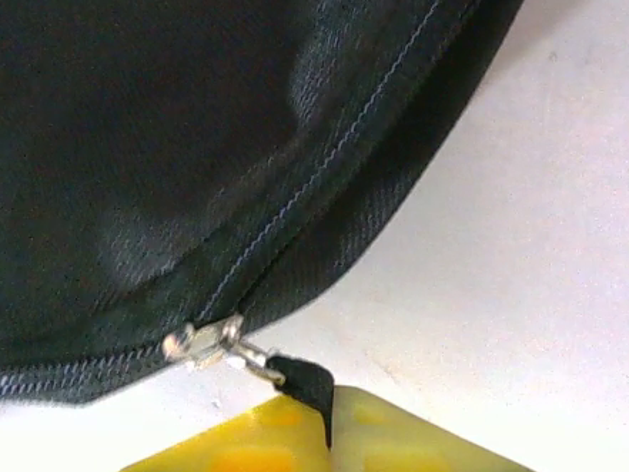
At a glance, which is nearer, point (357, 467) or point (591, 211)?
point (357, 467)

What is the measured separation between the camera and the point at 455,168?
15.1 centimetres

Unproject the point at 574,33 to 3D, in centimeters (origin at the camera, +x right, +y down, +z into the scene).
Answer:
(6.8, -5.3, 14.3)

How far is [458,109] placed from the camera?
0.475ft

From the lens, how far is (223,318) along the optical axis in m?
0.116

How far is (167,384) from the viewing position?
0.172 meters

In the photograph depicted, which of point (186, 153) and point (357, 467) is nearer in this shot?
point (357, 467)

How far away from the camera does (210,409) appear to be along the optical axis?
0.169 meters

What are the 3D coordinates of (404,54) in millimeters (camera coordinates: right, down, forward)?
(22, -44, 132)

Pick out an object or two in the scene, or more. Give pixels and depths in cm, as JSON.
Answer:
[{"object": "backpack", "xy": [156, 91], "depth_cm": 15.3}, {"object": "metal slider", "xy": [204, 342], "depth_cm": 11.2}]

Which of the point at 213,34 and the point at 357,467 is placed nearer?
the point at 357,467

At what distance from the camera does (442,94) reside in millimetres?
143

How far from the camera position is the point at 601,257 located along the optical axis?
0.475 ft

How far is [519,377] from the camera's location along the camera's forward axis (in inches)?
5.91

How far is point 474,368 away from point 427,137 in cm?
6.4

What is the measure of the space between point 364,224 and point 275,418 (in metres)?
0.072

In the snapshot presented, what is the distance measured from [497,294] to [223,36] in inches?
4.01

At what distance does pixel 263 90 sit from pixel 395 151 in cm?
3.9
